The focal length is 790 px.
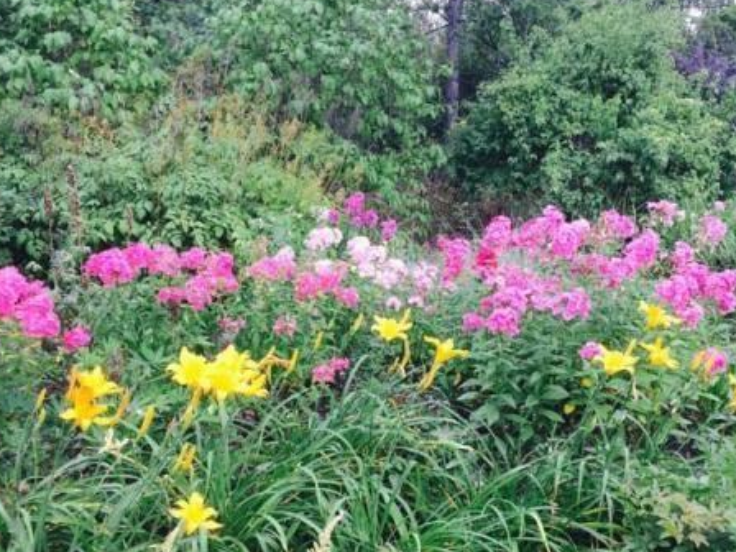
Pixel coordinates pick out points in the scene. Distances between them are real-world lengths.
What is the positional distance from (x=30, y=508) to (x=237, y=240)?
8.81ft

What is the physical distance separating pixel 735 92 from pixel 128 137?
5.74 m

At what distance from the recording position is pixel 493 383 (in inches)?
107

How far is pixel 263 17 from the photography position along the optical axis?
6720 mm

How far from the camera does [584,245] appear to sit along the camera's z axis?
388cm

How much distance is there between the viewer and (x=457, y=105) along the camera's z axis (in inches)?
389

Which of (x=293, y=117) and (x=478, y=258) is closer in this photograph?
(x=478, y=258)

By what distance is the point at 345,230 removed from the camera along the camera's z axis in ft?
17.6

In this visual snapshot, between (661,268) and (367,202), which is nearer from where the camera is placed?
(661,268)

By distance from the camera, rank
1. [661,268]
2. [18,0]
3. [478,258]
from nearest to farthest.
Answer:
[478,258] → [661,268] → [18,0]

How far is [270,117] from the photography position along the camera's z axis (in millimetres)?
6705

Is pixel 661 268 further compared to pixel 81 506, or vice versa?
pixel 661 268

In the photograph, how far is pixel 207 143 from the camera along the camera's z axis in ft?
18.3

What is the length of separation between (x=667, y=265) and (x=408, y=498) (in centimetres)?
252

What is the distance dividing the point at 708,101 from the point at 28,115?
6269 millimetres

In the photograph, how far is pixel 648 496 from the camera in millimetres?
2250

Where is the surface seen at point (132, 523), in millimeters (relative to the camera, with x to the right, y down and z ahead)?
(-604, 634, 2019)

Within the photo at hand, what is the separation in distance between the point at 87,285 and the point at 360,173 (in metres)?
3.96

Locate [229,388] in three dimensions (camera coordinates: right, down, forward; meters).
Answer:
(-0.31, 0.25, 1.75)

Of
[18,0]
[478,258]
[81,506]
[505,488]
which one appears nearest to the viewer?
[81,506]

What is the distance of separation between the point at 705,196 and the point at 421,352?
4.27 metres

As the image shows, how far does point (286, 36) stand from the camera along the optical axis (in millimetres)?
6790

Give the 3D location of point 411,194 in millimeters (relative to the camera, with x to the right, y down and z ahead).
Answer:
(412, -764, 7423)
